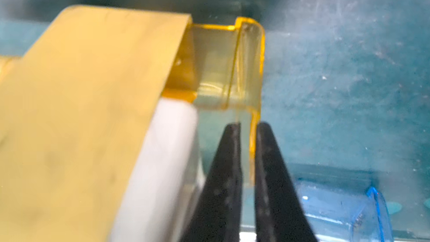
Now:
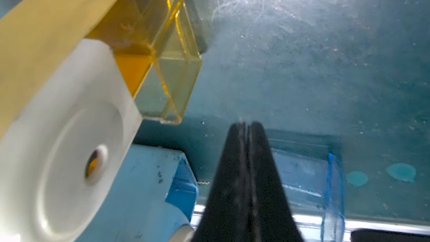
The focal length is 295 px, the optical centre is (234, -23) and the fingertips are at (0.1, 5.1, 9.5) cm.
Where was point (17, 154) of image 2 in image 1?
out of view
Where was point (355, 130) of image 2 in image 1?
[409, 167]
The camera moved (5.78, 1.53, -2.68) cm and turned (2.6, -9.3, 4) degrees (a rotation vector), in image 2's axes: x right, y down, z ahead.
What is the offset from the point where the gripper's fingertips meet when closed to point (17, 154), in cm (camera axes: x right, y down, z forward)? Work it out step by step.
In image 1: out of view, so can't triangulate
Depth by eye ≈ 7.6 cm
Right of the camera ≈ -5.7 cm
Down from the camera ≈ 4.3 cm
From the fingertips = (right, down, depth) - fingertips = (-5.7, 4.3, 7.6) - (0.1, 5.1, 9.5) = (-5.8, -0.8, -1.9) cm
Between the fingers? no
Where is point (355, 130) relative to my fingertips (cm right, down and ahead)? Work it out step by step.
In image 1: (409, 167)
Lens distortion: small
Without the rotation = (409, 167) rotated by (-2.6, 9.3, -4) degrees = (505, 196)
Disparity in x = 505 - 355 = 150 px
Pixels from centre = 505 - 234 = 271 px
Depth = (focal length · move right - pixels from centre · move ahead) / disparity = (295 · 5.78 - 271 · (-2.68)) / 150 = (1705.1 - (-726.28)) / 150 = 2431.38 / 150 = 16.2 cm
Right of the camera ≈ 6.7 cm
Down from the camera ≈ 7.9 cm
From the fingertips = (right, down, depth) - fingertips = (6.7, 7.9, 16.2) - (0.1, 5.1, 9.5) = (6.6, 2.8, 6.7) cm
Between the fingers? no
